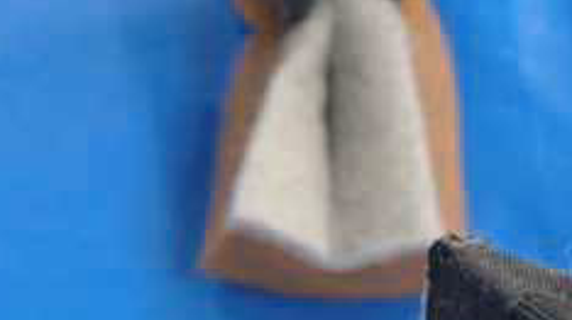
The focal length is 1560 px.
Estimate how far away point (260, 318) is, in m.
0.357
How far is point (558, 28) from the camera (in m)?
0.377
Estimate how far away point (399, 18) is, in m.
0.324
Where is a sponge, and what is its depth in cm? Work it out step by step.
Location: (338, 167)
Endpoints: (236, 71), (454, 78)
Apparent size = √((454 − 236)² + (78 − 71)²) = 218 px
True size ≈ 4.8 cm
Distance = focal length × true size ÷ apparent size = 1560 × 4.8 ÷ 218 = 34.3 cm
